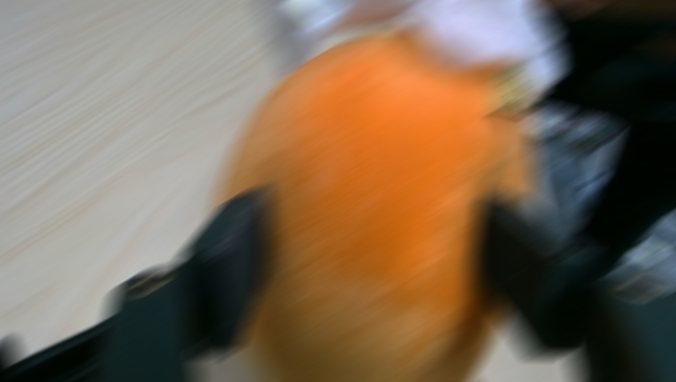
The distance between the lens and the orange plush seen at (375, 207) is 3.2 inches.
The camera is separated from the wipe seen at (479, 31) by 3.8 inches.
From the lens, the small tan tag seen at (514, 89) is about 3.7 inches away.
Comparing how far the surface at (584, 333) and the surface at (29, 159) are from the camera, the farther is the surface at (29, 159).
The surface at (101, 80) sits 10.5 inches from the camera.
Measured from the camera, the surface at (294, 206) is 3.5 inches away.
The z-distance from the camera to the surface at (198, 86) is 10.9 inches.
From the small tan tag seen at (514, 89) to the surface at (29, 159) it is 10.1 inches.
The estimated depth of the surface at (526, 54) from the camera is 4.2 inches.
